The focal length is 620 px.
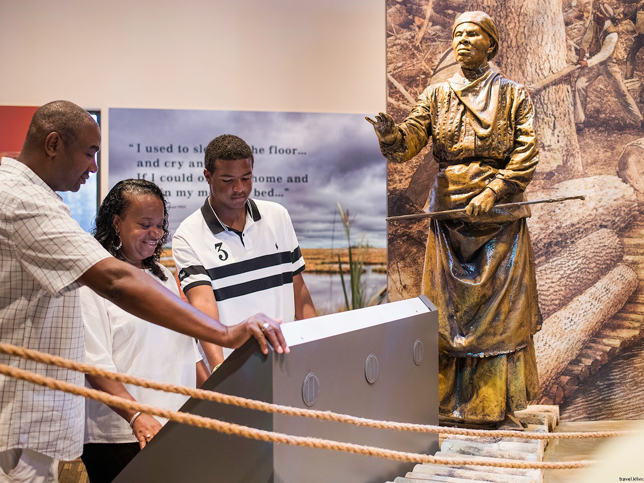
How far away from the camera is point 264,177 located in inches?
186

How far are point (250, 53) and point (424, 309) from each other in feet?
8.65

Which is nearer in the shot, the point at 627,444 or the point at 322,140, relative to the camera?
the point at 627,444

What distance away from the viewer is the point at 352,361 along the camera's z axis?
2133 mm

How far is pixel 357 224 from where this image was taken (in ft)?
15.9

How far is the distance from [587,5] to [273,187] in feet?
8.82

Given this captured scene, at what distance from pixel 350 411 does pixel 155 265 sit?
0.99 metres

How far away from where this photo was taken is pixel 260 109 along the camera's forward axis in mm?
4669

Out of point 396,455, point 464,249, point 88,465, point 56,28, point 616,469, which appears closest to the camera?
point 396,455

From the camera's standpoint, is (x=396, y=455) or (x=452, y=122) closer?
(x=396, y=455)

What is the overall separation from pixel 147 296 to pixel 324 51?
350cm

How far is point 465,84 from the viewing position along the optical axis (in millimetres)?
3502

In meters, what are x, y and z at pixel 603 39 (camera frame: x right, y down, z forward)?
(2.08, -1.49, 4.61)

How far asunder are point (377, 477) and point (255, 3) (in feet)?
11.9

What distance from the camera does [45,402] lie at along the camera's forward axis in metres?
1.74

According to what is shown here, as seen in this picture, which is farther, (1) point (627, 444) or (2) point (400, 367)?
(1) point (627, 444)

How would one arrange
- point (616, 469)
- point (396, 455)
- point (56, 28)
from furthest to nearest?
point (56, 28) > point (616, 469) > point (396, 455)

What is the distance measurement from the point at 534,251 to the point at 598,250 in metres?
0.47

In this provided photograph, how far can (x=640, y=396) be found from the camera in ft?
14.9

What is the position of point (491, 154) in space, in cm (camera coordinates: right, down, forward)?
(92, -48, 339)

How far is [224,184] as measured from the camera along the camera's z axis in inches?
111

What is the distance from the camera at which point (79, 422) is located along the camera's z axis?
1.86m

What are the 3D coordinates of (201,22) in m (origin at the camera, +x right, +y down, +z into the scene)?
(-0.89, -1.62, 4.58)
